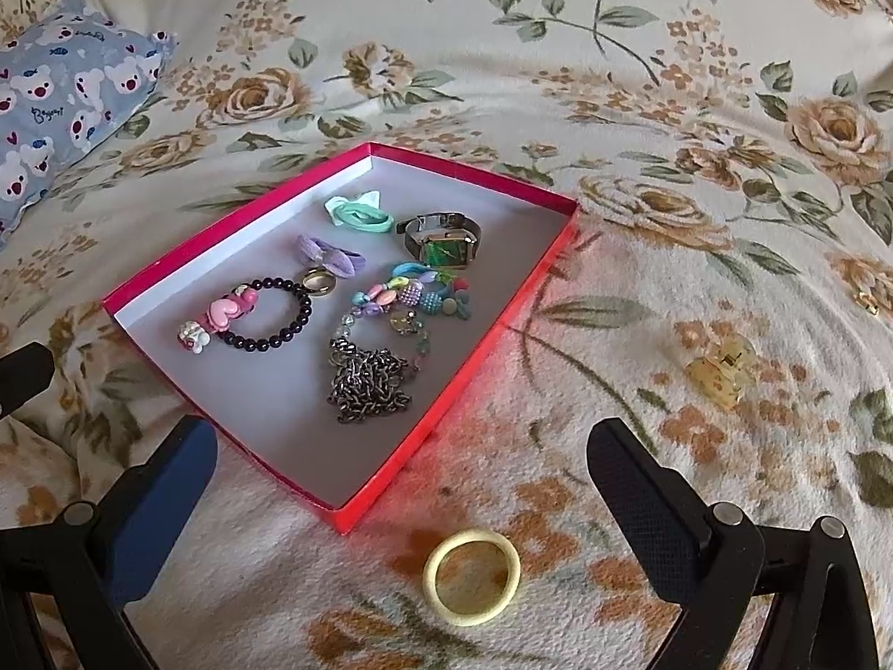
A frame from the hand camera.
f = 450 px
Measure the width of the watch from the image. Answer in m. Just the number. 0.054
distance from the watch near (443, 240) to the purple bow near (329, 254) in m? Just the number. 0.079
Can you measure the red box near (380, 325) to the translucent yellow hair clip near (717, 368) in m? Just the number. 0.203
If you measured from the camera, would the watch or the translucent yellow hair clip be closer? translucent yellow hair clip
